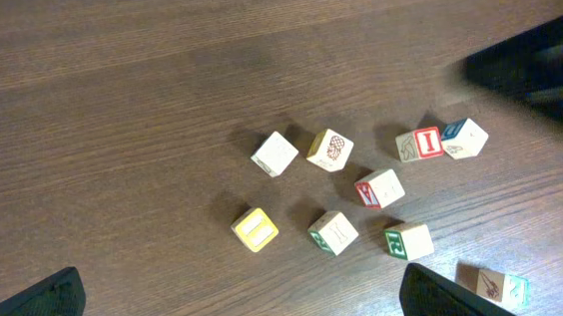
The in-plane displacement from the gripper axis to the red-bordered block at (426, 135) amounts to 18.8 cm right and 4.3 cm down.
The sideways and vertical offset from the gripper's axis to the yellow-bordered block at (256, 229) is 1.0 cm right and 10.5 cm down.
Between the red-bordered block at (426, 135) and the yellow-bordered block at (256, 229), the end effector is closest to the yellow-bordered block.
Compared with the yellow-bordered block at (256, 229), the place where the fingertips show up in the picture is lower.
